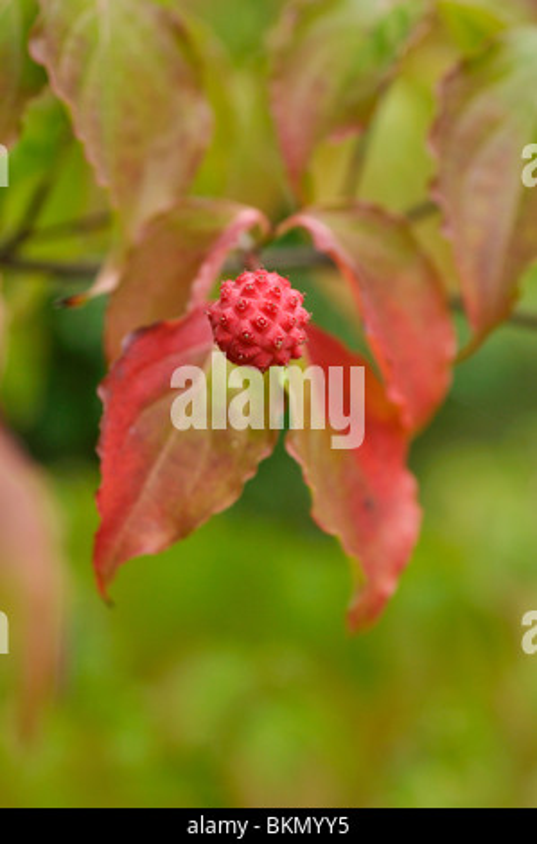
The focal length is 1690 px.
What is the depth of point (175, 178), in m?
0.381
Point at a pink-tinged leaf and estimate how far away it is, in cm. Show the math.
Position in the image: (360, 485)
Opposite edges: (327, 334), (378, 615)
Apparent size = sqrt((378 - 327)**2 + (615 - 334)**2) = 286 px
Real size ~ 6.0 cm
Distance from the camera = focal length * real size / apparent size = 1690 * 6.0 / 286 = 35.5 cm
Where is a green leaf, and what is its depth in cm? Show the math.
Position in the image: (176, 264)
Opposite edges: (106, 333), (236, 203)
Apparent size = sqrt((236 - 106)**2 + (333 - 203)**2) = 184 px
Real size ~ 4.0 cm
Distance from the camera = focal length * real size / apparent size = 1690 * 4.0 / 184 = 36.7 cm
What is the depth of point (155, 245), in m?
0.364
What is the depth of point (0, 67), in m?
0.367
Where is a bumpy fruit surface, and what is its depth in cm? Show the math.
Position in the image: (259, 320)
Opposite edges: (225, 282), (293, 358)
Apparent size = sqrt((293 - 225)**2 + (358 - 282)**2) = 102 px
Real size ~ 1.9 cm
Distance from the camera = focal length * real size / apparent size = 1690 * 1.9 / 102 = 31.5 cm
